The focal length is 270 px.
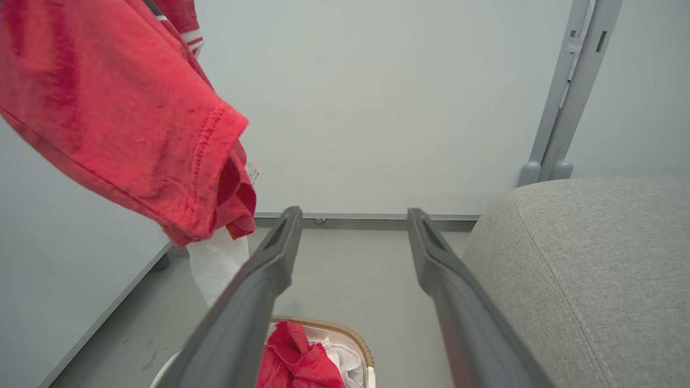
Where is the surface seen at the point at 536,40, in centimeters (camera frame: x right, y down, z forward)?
(35.5, -28.4, 47.0)

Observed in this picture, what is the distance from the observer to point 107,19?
5.39 inches

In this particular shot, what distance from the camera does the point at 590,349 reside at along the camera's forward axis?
194mm

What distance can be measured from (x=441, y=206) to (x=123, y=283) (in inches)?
31.39

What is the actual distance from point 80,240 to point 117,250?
8.4cm

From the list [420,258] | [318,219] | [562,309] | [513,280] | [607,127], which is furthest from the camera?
[318,219]

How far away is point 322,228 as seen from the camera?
83.7 centimetres

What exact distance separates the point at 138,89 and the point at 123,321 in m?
0.752

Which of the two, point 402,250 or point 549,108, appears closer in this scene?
point 549,108

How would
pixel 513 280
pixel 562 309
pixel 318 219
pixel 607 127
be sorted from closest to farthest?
pixel 562 309
pixel 513 280
pixel 607 127
pixel 318 219

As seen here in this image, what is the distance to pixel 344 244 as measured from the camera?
0.765 m

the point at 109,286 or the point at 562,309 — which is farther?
the point at 109,286

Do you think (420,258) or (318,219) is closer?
(420,258)

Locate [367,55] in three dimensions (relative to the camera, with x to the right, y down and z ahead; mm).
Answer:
(48, -279, 527)

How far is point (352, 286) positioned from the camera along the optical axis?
64.6 centimetres

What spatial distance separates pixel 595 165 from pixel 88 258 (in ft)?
3.648

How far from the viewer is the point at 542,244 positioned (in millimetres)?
280

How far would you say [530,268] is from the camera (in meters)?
0.274

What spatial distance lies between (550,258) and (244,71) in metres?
0.631

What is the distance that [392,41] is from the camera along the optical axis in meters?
0.507

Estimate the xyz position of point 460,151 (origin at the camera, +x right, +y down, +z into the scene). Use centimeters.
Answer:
(26.8, -9.8, 60.9)

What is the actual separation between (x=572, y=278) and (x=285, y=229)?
28.0 cm

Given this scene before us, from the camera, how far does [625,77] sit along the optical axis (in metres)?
0.473
